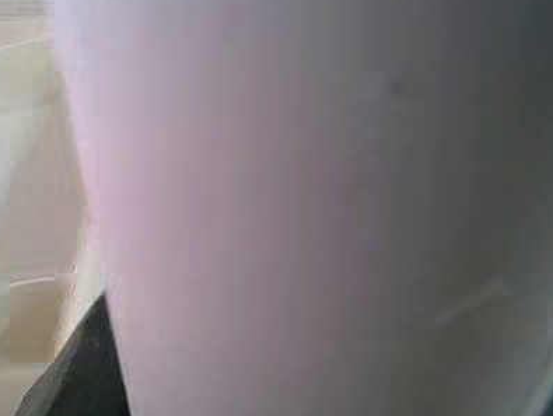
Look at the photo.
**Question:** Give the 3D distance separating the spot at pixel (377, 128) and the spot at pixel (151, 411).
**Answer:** 3.7 centimetres

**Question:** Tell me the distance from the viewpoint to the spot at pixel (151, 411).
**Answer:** 5.8 centimetres

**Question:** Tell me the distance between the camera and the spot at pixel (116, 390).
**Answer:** 6.0 centimetres

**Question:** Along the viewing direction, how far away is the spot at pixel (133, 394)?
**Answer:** 5.9 centimetres

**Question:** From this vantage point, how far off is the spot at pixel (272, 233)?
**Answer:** 4.9 centimetres

